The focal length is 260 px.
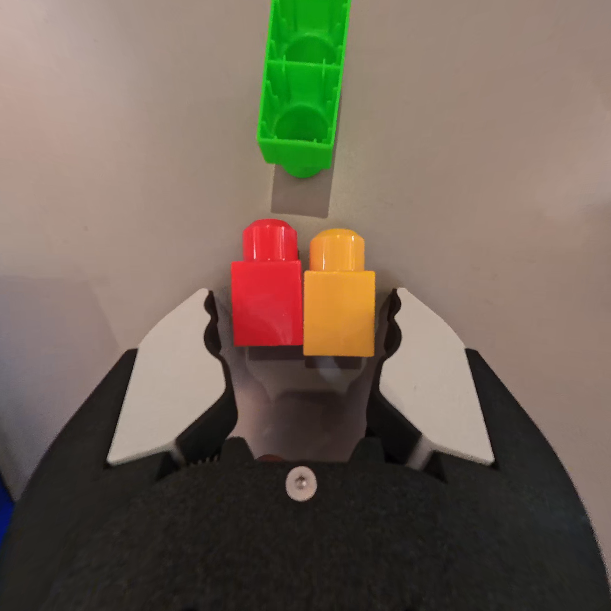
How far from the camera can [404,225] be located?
0.141 metres

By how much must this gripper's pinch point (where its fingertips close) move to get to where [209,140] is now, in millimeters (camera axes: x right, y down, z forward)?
(-52, -83, 0)

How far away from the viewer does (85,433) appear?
0.061 m

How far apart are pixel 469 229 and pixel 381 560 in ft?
0.493

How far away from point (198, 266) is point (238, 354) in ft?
0.182

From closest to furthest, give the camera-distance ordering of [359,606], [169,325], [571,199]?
[359,606], [169,325], [571,199]

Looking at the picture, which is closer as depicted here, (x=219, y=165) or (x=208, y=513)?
(x=208, y=513)

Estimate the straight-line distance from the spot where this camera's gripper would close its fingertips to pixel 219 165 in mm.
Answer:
84

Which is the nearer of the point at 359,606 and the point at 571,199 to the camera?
the point at 359,606

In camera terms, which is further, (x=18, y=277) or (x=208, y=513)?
(x=18, y=277)

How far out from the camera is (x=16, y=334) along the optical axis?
151mm

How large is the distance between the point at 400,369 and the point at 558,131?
0.539 feet

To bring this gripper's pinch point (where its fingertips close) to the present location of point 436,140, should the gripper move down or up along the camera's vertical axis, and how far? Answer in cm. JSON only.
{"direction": "up", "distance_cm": 8.0}

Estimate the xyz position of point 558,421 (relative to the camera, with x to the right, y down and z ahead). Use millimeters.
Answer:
(139, 64, 141)

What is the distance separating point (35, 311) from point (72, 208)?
0.064 metres

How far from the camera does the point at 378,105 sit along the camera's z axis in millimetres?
140

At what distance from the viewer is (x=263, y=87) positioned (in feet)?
0.337

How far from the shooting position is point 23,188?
0.148m

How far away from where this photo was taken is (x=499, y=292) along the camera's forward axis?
140mm

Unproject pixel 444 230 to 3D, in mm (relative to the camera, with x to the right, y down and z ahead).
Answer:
(76, -41, 140)

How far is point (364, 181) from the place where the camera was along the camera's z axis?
0.463ft

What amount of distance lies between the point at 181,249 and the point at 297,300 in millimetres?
79

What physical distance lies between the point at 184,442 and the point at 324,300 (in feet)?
0.241

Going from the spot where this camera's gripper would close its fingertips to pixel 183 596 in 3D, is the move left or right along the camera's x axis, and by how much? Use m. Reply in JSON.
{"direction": "left", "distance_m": 0.017}

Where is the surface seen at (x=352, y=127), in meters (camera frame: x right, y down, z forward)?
(0.026, -0.098, 0.140)

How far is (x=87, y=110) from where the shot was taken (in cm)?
14.5

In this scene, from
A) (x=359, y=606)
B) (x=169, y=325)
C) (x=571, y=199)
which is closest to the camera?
(x=359, y=606)
